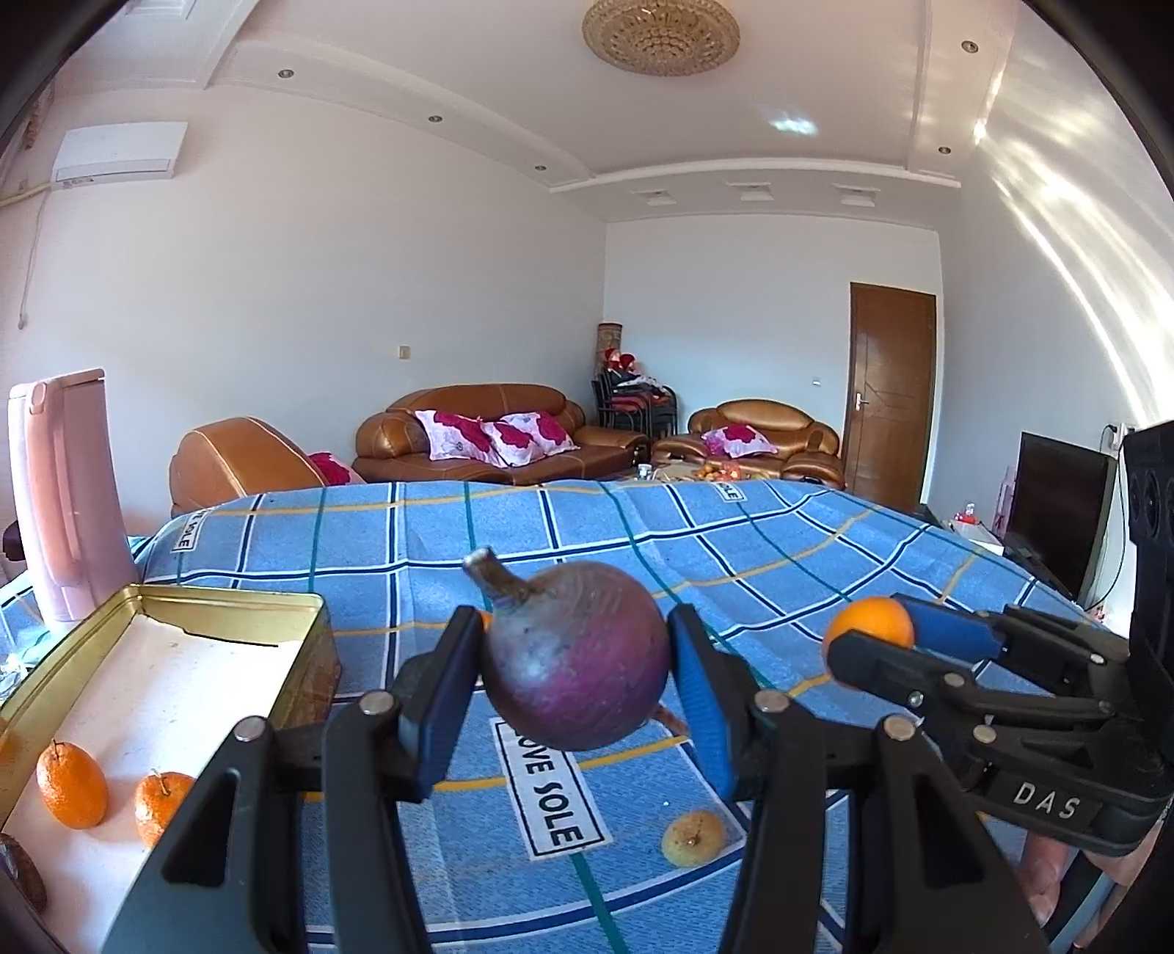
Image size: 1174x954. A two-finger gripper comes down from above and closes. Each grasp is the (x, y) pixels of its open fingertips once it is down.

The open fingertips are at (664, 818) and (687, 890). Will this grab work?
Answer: Yes

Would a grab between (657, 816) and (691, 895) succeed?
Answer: Yes

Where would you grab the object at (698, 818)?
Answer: [[676, 807], [699, 898]]

